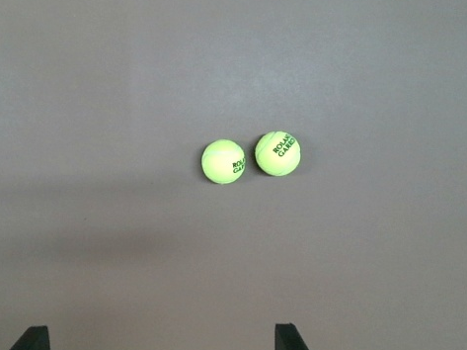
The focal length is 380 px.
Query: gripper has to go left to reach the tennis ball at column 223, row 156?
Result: no
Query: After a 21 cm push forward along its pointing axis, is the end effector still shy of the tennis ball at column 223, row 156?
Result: yes
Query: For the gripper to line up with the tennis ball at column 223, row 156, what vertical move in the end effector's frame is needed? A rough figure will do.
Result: up by 7 cm
